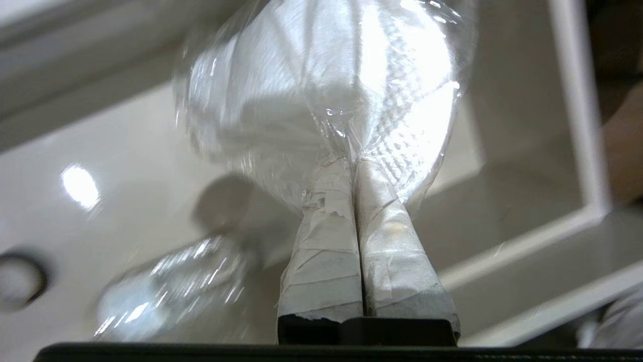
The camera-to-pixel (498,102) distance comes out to 335 mm.
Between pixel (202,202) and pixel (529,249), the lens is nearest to pixel (529,249).
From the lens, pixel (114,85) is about 334 mm away.
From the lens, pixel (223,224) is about 390 mm away.
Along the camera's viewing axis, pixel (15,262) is 373 mm out.
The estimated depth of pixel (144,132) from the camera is 350 mm.
